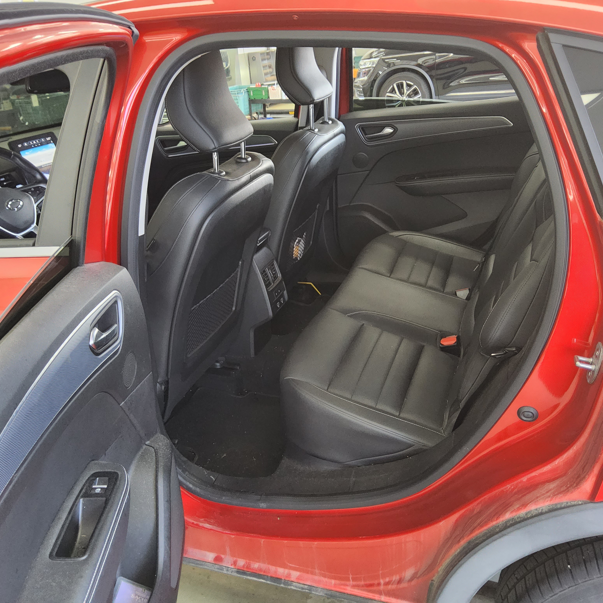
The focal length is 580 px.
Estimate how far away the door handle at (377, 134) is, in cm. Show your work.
Edges: (361, 132), (396, 130)
Physical span ≈ 13.9 cm
Apparent span = √((396 - 361)² + (132 - 130)²) = 35 px
Depth = focal length · physical span / apparent span = 580 · 13.9 / 35 = 230.3 cm
